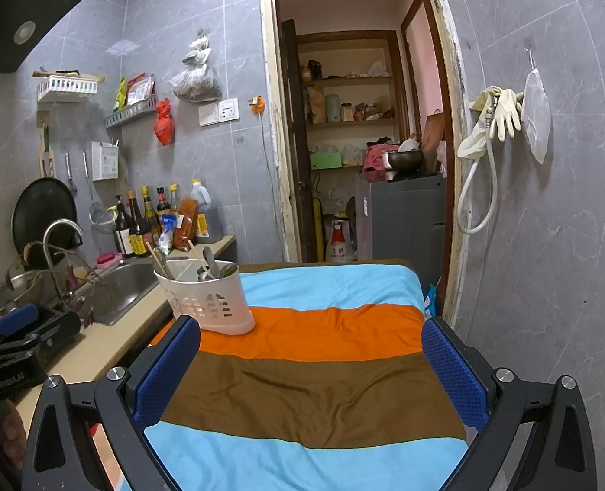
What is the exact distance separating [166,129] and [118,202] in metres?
0.35

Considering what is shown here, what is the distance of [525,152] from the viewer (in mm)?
576

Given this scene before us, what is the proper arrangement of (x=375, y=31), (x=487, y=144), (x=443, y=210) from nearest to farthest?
(x=487, y=144)
(x=443, y=210)
(x=375, y=31)

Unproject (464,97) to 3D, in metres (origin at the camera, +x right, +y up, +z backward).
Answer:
(0.617, 0.565, -0.760)

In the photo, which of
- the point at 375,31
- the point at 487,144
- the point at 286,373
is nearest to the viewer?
the point at 286,373

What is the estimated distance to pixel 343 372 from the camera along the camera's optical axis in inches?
13.83

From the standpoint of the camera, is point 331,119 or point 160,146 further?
point 331,119

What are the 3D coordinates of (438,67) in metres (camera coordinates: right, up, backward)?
(0.573, 0.754, -0.834)

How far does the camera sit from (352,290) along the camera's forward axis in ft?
1.85

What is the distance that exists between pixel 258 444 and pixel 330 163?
2.01 m

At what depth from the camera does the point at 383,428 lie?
0.818 ft

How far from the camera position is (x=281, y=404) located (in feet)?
1.00

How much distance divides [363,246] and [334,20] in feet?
6.22

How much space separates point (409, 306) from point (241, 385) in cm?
35.3

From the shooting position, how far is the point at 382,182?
1.27 metres

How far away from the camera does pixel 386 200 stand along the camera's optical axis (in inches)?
50.74

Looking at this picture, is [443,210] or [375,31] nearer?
[443,210]

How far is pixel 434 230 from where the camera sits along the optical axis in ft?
4.36

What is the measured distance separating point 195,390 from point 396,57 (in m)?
2.40

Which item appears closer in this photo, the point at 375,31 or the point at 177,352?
the point at 177,352

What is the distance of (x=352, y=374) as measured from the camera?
0.34 metres

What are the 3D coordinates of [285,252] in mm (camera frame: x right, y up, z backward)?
(-68, -28, -1079)

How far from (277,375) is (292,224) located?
74.0 centimetres
